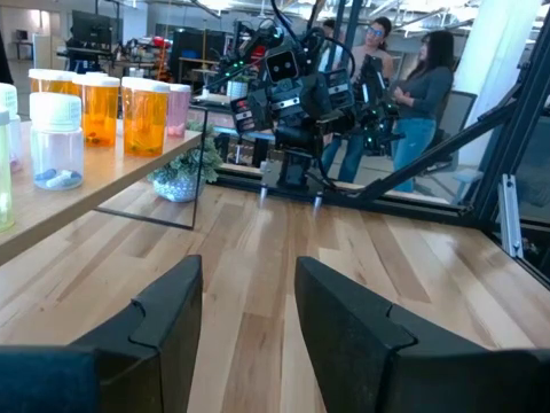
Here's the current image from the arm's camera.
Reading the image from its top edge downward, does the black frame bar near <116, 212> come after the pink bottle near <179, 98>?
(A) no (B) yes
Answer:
(B) yes
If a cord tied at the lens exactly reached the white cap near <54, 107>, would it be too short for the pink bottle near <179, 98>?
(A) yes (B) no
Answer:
(A) yes
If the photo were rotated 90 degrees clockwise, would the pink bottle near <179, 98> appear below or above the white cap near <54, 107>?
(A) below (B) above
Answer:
(A) below
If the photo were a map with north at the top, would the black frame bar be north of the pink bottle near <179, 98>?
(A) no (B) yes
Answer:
(A) no
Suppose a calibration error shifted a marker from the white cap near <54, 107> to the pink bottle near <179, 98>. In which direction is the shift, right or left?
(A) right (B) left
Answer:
(A) right
